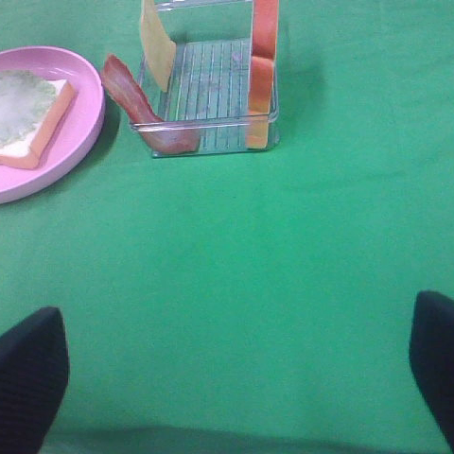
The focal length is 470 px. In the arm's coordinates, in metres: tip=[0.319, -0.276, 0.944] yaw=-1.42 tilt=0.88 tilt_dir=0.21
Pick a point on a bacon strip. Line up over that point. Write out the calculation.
Bacon strip: pixel (119, 82)
Where the gripper would land: (244, 421)
Gap right in the image ~ -0.097 m
Gap up in the image ~ 0.258 m
Image right, in the arm's axes = (cos(yaw), sin(yaw)) = (cos(-1.42), sin(-1.42)) = (0.150, -0.989)
Image up, in the arm's axes = (-sin(yaw), cos(yaw)) = (0.989, 0.150)
Move = gap right * image right + gap up * image up = -0.097 * (0.150, -0.989) + 0.258 * (0.989, 0.150) = (0.241, 0.135) m
New position = tip + move = (0.319, -0.276) + (0.241, 0.135) = (0.560, -0.141) m
Distance to move = sqrt(0.241**2 + 0.135**2) = 0.276 m
Already lined up (within 0.02 m)? 0.276 >= 0.02, so no
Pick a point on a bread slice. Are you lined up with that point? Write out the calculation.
Bread slice: pixel (20, 153)
Where the gripper would land: (244, 421)
Gap right in the image ~ -0.199 m
Gap up in the image ~ 0.227 m
Image right, in the arm's axes = (cos(yaw), sin(yaw)) = (cos(-1.42), sin(-1.42)) = (0.150, -0.989)
Image up, in the arm's axes = (-sin(yaw), cos(yaw)) = (0.989, 0.150)
Move = gap right * image right + gap up * image up = -0.199 * (0.150, -0.989) + 0.227 * (0.989, 0.150) = (0.195, 0.231) m
New position = tip + move = (0.319, -0.276) + (0.195, 0.231) = (0.514, -0.045) m
Distance to move = sqrt(0.195**2 + 0.231**2) = 0.302 m
Lined up (within 0.02 m)? 0.302 >= 0.02, so no
